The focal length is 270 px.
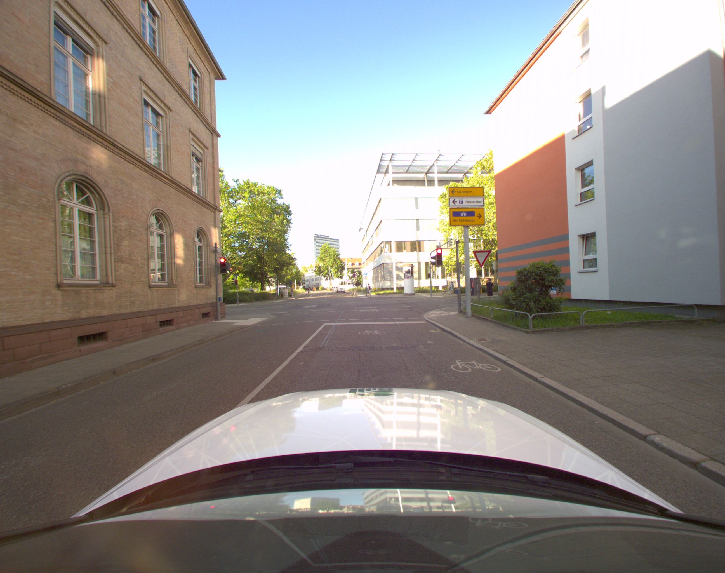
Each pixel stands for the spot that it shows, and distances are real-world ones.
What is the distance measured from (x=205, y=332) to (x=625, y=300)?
50.3ft

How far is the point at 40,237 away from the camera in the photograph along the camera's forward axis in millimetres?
5978

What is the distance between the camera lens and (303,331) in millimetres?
9689

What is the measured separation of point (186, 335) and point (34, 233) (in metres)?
4.66

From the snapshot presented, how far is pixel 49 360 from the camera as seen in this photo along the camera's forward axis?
234 inches

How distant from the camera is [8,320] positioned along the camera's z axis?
5368mm

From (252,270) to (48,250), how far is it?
42.8m

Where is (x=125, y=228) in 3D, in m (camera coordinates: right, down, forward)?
(-7.53, -1.72, 8.42)

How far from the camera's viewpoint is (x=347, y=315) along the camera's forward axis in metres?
14.1

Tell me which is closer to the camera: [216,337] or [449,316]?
[216,337]

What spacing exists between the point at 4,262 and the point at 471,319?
41.4 ft

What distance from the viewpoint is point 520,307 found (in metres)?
9.26

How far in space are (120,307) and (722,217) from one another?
1707 cm

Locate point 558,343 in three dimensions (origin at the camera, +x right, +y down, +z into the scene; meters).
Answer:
(4.34, 1.32, 6.17)

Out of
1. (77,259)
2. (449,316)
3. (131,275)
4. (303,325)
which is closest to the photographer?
(77,259)

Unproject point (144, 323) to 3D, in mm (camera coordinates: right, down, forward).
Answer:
(-7366, 1249, 8945)

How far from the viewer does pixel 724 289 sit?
23.7 ft

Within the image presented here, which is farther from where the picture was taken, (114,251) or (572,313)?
(572,313)

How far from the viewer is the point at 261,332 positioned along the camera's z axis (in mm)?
10142

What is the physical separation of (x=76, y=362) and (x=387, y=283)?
4220cm

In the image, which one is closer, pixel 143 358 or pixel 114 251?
pixel 143 358

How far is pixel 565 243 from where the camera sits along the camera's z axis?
1198cm

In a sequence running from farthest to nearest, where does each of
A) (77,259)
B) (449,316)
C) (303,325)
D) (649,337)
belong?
(449,316) → (303,325) → (77,259) → (649,337)
